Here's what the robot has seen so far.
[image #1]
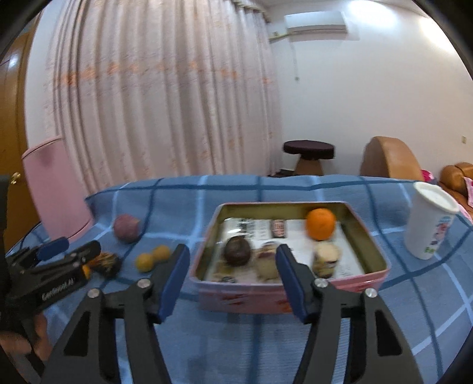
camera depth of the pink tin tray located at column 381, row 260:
13.4 centimeters
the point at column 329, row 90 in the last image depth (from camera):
171.9 centimeters
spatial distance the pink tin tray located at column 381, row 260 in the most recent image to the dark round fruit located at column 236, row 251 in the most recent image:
17.0 centimeters
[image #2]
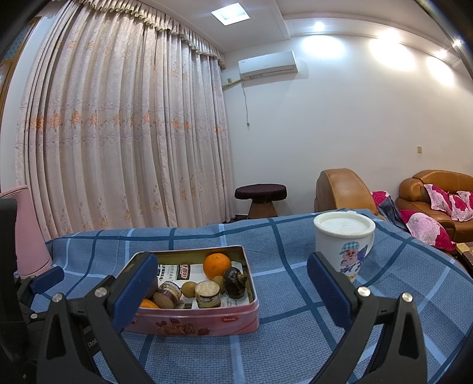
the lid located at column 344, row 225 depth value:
23.1 centimeters
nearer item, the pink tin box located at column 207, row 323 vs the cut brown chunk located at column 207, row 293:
the pink tin box
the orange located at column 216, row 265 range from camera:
27.1 centimeters
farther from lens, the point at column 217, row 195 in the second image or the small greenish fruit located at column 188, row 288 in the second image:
the point at column 217, row 195 in the second image
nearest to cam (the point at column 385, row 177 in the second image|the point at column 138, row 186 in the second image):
the point at column 138, row 186 in the second image
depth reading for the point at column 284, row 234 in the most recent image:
33.8 centimeters
